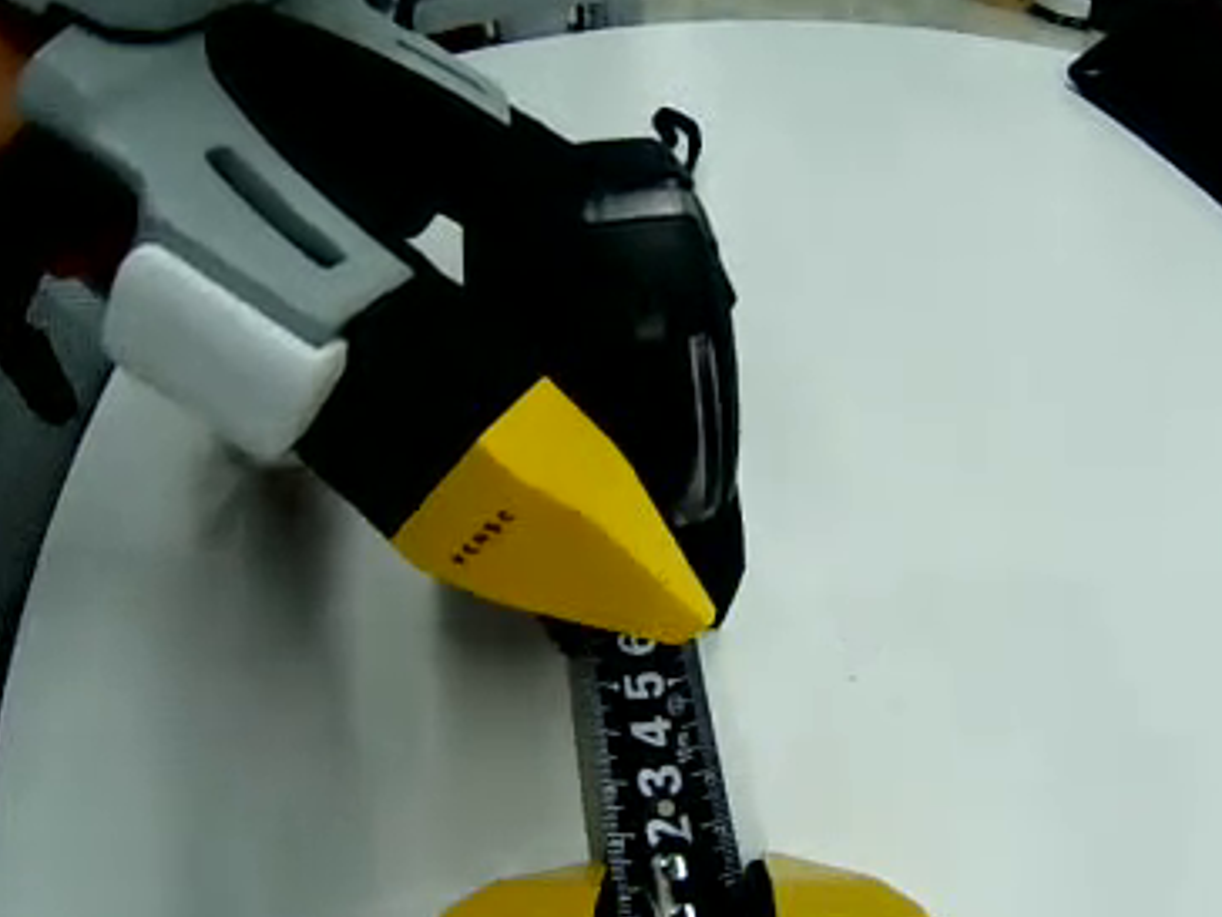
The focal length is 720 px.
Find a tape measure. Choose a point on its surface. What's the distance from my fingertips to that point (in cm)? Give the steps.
Where the fingertips would meet: at (682, 856), depth ≈ 12.5 cm
Tape measure: at (646, 737), depth ≈ 12.7 cm
Ahead = object depth - fingertip depth = 12.7 - 12.5 = 0.2 cm
Right of the fingertips ≈ -0.7 cm
Down from the fingertips ≈ -2.4 cm
Total distance = sqrt(ahead^2 + right^2 + down^2) = sqrt(0.2^2 + (-0.7)^2 + (-2.4)^2) = 2.5 cm
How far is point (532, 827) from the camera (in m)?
0.130
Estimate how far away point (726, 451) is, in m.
0.117
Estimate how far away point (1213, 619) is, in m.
0.147
